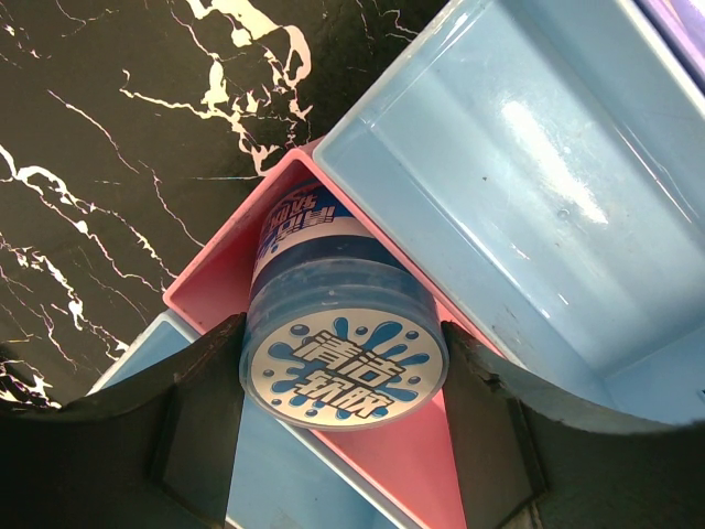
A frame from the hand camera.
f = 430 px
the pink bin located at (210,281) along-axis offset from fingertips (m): 0.018
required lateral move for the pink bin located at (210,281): left
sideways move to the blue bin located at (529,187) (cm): 7.1 to the right
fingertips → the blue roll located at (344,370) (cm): 2.9
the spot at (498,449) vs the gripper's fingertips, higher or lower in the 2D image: lower
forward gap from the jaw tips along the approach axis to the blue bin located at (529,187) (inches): 2.1
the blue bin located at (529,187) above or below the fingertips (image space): above
